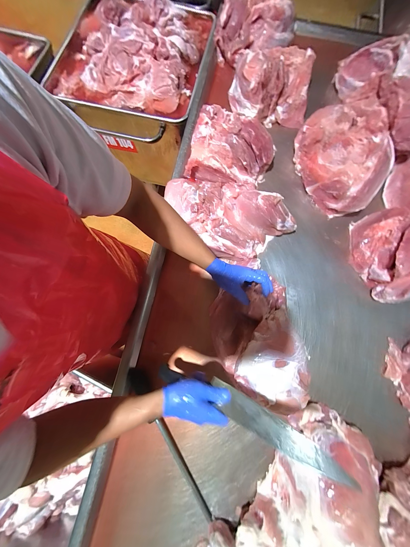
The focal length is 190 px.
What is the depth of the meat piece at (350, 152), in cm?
56.4
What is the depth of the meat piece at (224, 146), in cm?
55.9
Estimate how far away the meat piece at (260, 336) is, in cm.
46.1
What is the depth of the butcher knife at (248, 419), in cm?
35.7
